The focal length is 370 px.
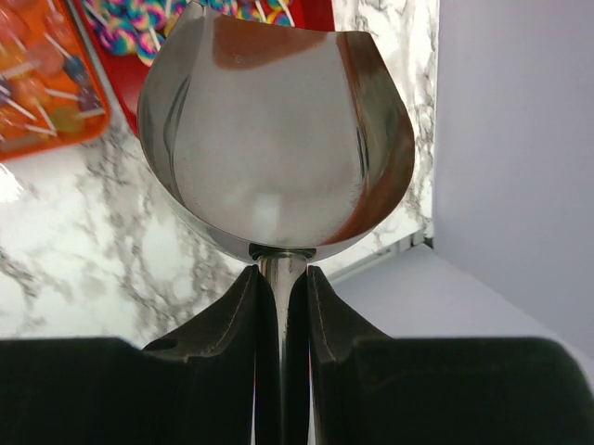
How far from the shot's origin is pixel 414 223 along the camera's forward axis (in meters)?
0.557

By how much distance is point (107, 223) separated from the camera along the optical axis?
349mm

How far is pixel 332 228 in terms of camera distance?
6.03 inches

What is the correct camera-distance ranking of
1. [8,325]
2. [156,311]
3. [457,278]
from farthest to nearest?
[457,278] > [156,311] > [8,325]

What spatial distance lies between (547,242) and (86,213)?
0.488 metres

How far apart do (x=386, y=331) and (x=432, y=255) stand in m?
0.178

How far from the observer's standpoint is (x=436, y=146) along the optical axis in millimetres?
506

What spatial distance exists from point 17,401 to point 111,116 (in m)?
0.330

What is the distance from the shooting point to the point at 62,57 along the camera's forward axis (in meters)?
0.271

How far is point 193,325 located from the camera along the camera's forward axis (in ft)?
0.276

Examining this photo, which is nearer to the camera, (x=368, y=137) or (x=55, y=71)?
(x=368, y=137)

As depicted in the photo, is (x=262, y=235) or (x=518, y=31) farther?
(x=518, y=31)

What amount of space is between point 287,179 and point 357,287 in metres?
0.441

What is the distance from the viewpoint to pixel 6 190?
0.299m

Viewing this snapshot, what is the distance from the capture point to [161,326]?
43.0cm

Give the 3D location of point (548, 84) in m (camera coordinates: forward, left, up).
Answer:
(0.345, -0.239, 0.134)

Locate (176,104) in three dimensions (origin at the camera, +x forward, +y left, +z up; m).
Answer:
(0.155, 0.053, 0.052)

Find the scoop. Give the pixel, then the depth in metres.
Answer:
[277, 140], 0.163 metres
